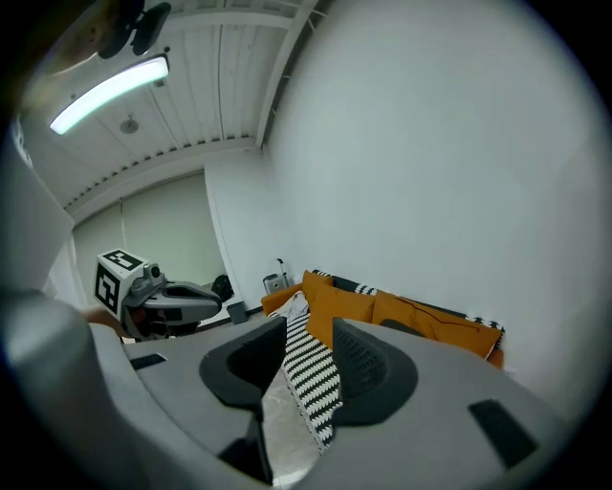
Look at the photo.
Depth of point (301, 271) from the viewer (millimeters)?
2164

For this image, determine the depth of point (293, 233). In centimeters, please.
209.9

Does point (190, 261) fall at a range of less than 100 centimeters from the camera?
no

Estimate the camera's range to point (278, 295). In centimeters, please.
162.2

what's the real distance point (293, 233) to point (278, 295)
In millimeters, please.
893

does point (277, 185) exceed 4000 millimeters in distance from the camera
no

